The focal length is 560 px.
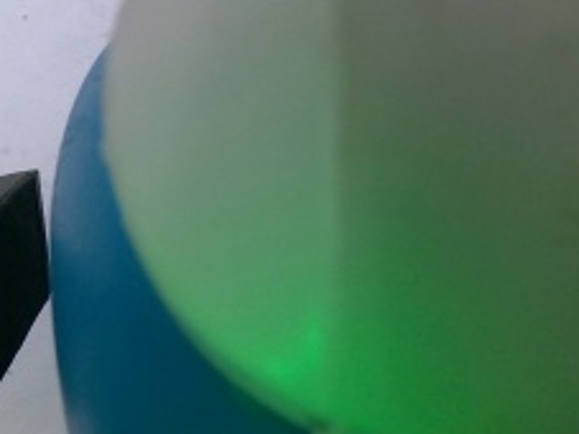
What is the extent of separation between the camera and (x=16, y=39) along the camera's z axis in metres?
0.231

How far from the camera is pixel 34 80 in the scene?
0.741 ft

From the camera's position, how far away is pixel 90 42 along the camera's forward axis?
235 mm

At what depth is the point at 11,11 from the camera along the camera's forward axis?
0.235m

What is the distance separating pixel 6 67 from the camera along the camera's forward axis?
226 millimetres

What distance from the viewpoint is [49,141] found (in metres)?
0.218

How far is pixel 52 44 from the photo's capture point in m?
0.232

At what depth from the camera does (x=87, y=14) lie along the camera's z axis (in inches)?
9.45

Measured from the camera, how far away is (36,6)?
0.779ft
